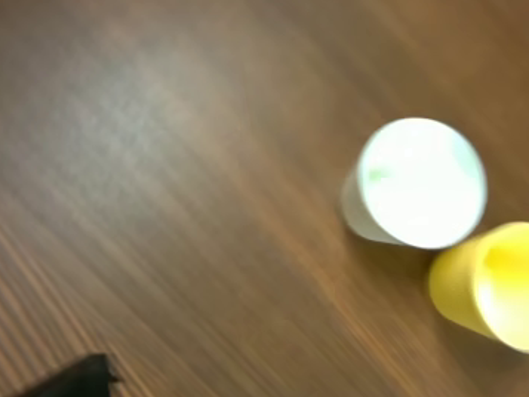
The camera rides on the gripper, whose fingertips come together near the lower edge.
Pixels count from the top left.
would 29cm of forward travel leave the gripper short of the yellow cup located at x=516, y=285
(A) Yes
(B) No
B
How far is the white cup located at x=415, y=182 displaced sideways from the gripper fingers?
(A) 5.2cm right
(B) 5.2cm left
A
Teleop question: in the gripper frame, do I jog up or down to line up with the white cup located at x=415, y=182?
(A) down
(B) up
A
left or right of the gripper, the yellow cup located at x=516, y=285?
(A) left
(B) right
B
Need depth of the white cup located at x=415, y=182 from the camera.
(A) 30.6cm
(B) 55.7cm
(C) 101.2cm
A
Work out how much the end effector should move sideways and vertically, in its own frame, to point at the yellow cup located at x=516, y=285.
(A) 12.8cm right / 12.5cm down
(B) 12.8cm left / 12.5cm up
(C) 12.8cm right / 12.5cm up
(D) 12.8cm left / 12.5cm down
A
